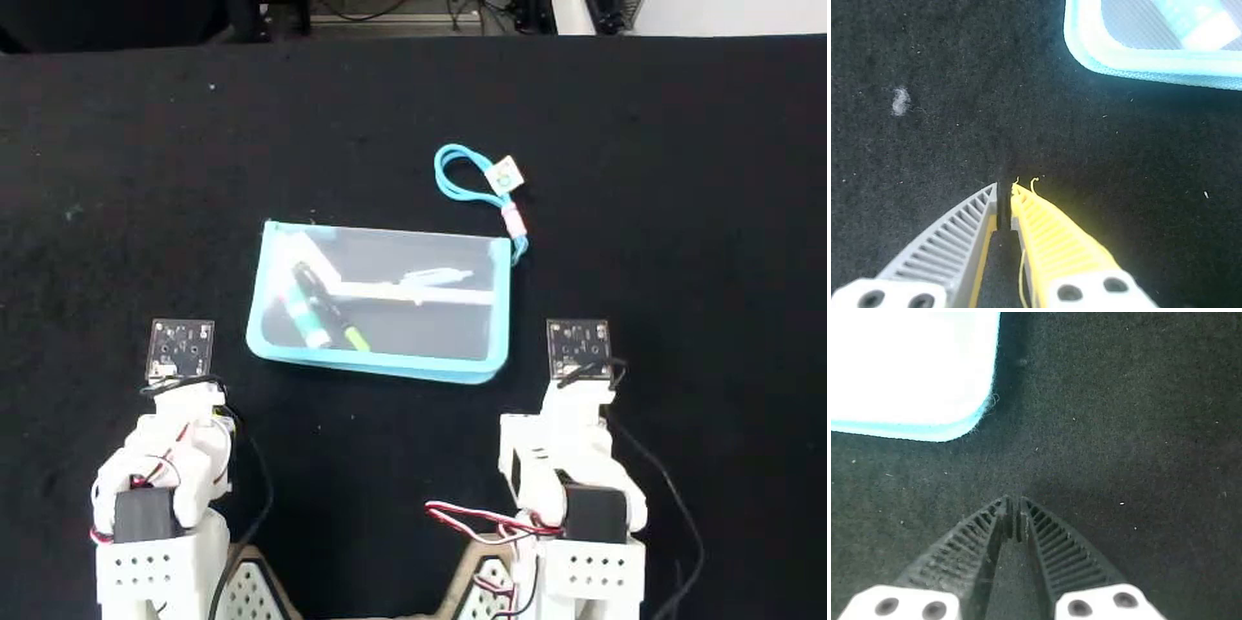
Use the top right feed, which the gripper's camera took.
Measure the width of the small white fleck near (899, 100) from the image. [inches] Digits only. 0.5
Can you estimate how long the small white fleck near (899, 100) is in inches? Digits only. 0.8
